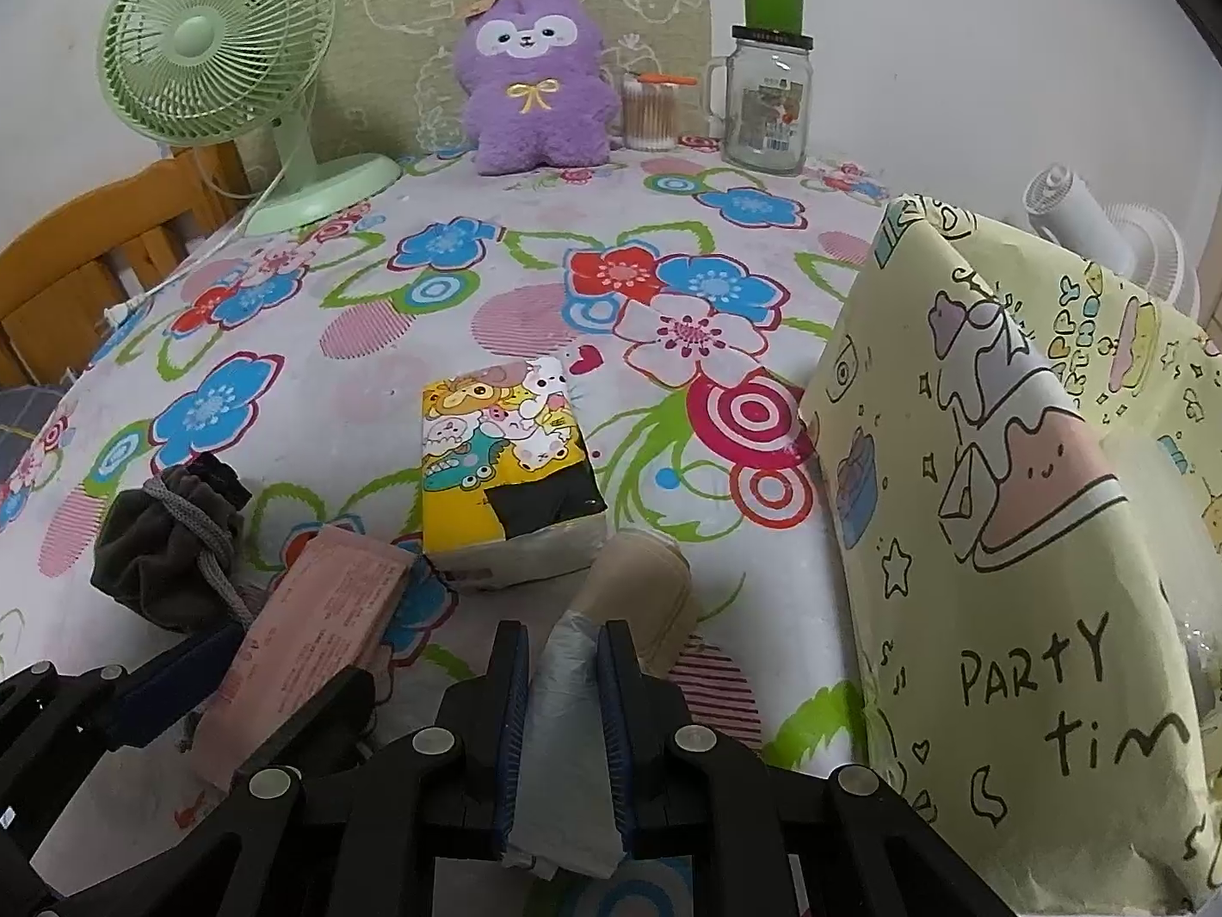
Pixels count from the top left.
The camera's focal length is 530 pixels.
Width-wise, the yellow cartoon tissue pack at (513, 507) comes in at 4.9 centimeters.
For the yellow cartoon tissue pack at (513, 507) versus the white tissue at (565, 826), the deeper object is the yellow cartoon tissue pack.
